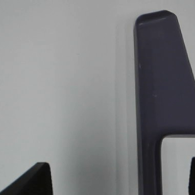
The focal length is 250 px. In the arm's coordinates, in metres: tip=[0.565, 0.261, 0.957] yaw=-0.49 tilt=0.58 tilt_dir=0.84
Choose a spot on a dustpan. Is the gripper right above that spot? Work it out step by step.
Dustpan: at (167, 87)
Where the gripper would land: (87, 167)
Gap right in the picture ≈ 0.123 m
Gap up in the picture ≈ 0.124 m
Picture right, in the arm's axes = (cos(yaw), sin(yaw)) = (cos(-0.49), sin(-0.49)) = (0.882, -0.471)
Picture up, in the arm's axes = (-sin(yaw), cos(yaw)) = (0.471, 0.882)
Move = gap right × picture right + gap up × picture up = 0.123 × (0.882, -0.471) + 0.124 × (0.471, 0.882) = (0.167, 0.051) m
New position = tip + move = (0.565, 0.261) + (0.167, 0.051) = (0.732, 0.312) m
Distance to move = √(0.167² + 0.051²) = 0.175 m
Lined up (within 0.02 m)? 0.175 ≥ 0.02, so no
